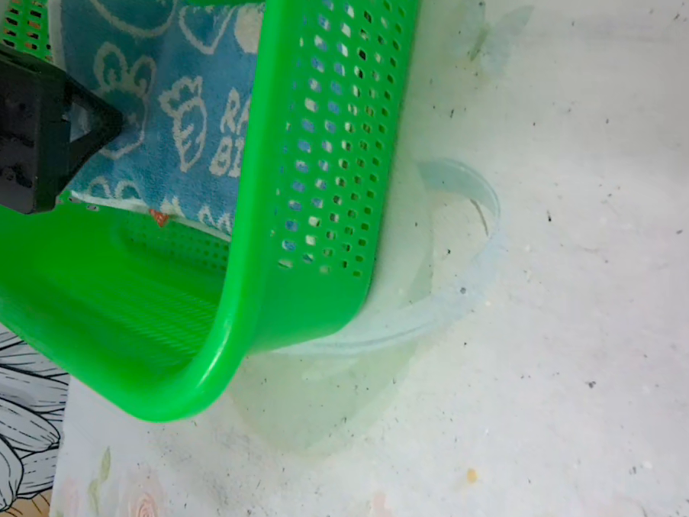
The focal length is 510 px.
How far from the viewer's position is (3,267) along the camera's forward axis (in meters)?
0.43

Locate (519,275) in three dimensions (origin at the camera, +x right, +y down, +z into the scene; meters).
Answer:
(0.075, 0.007, 0.210)

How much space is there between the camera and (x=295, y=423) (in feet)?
1.01

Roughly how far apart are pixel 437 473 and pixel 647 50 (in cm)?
18.9

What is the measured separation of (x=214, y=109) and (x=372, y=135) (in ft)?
0.51

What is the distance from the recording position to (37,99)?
1.009 ft

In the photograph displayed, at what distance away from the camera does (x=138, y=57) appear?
16.05 inches

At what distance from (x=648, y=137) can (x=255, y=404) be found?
10.46 inches

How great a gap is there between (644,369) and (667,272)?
0.113ft

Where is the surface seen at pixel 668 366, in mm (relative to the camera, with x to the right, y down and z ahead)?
(115, 36, 159)

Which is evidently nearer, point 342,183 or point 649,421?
point 649,421

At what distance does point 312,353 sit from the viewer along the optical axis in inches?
11.95

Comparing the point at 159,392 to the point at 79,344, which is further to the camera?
the point at 79,344

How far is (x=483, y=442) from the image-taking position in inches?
8.36

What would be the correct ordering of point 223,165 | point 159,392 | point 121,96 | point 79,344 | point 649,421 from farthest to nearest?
point 121,96 → point 223,165 → point 79,344 → point 159,392 → point 649,421

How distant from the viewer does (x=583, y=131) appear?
19.6cm

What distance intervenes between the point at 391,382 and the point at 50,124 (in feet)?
0.70

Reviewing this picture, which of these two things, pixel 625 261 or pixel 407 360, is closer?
pixel 625 261

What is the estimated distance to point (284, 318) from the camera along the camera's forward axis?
22.8cm

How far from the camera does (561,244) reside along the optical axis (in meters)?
0.20

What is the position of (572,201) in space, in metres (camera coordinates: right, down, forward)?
(0.092, -0.021, 0.196)

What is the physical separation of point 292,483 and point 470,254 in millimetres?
168

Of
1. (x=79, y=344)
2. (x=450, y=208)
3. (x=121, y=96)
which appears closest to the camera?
(x=450, y=208)
